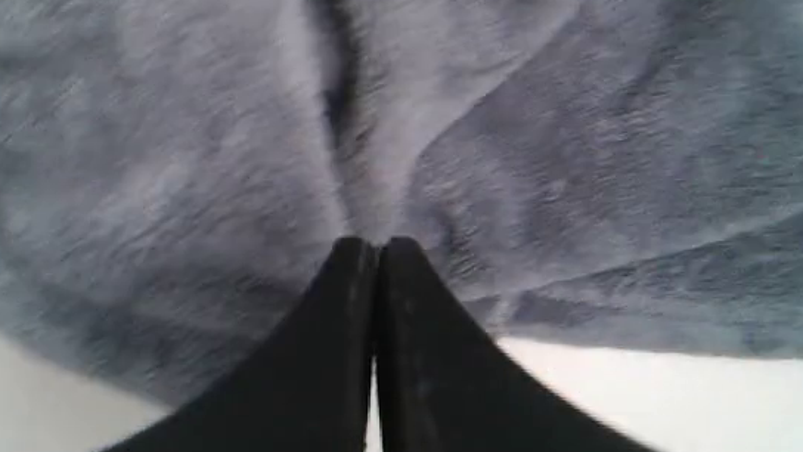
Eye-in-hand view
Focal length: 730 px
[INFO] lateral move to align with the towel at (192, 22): Left by 3.7 cm
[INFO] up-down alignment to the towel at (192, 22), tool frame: Up by 4.1 cm
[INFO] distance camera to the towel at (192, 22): 15.1 cm
